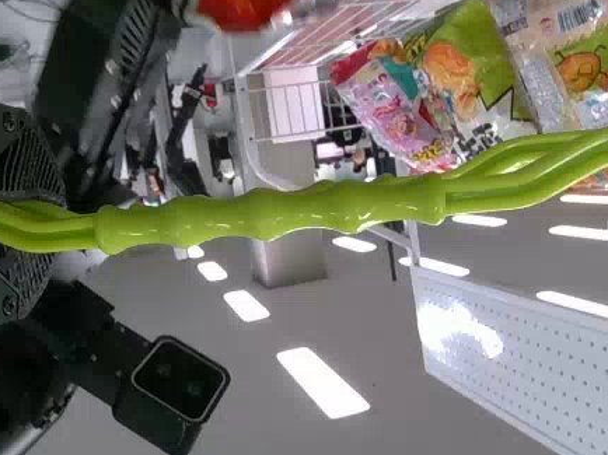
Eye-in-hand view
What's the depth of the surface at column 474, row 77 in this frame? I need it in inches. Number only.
23.6
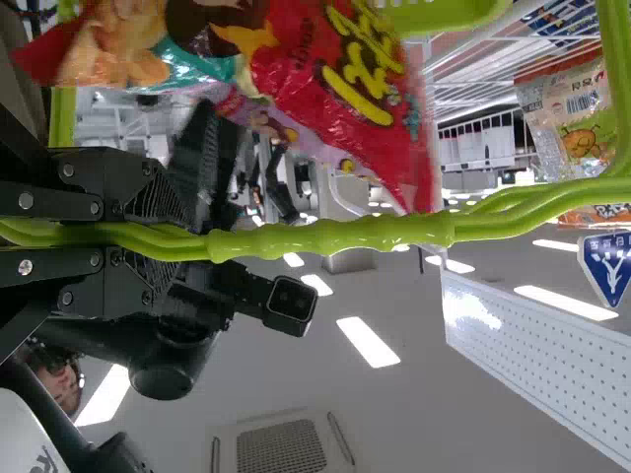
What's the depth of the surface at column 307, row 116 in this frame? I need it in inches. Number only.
7.1
